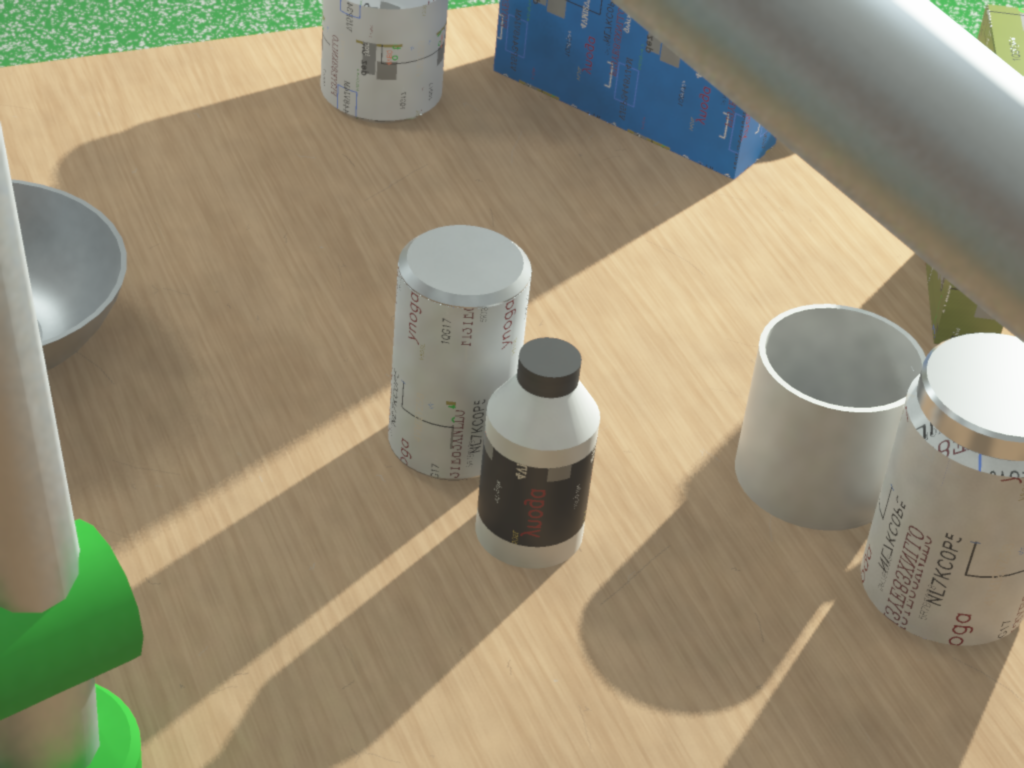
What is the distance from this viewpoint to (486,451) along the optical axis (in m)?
0.99

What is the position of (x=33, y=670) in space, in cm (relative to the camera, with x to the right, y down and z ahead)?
(-18.5, 11.1, 78.6)

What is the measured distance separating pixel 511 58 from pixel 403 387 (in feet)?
1.31

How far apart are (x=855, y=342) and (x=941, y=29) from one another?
1.998 ft

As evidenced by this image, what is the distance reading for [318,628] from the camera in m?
0.97

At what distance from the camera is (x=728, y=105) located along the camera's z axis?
1270 millimetres

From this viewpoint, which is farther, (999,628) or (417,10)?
(417,10)

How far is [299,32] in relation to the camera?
1.39 m

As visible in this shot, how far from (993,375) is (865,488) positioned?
120 mm

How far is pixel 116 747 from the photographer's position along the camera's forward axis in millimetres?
863

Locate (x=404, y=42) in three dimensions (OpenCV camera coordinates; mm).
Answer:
(-67, -214, 1272)

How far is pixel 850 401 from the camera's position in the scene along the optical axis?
43.33 inches

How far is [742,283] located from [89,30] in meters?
1.95

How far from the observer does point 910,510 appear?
0.96 metres

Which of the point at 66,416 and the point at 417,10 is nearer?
the point at 66,416

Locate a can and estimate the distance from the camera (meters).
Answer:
(453, 344), 0.996 meters

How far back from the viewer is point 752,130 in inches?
50.62

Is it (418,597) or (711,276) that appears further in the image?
(711,276)
